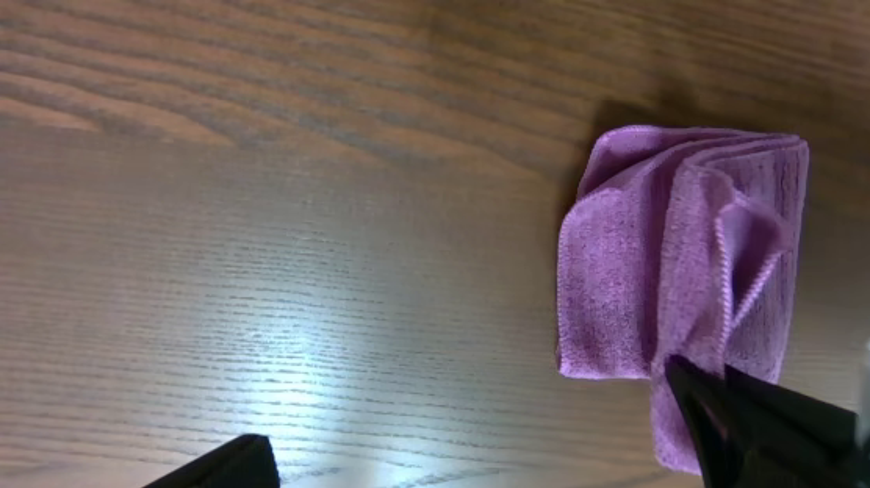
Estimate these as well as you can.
How much do the fingers need to go left or right to get in line with the purple terry cloth @ x=678, y=240? I need it in inches.

3.2 inches to the right

how far forward must the claw go to be level with the purple terry cloth @ x=678, y=240
I need it in inches.

about 5.8 inches

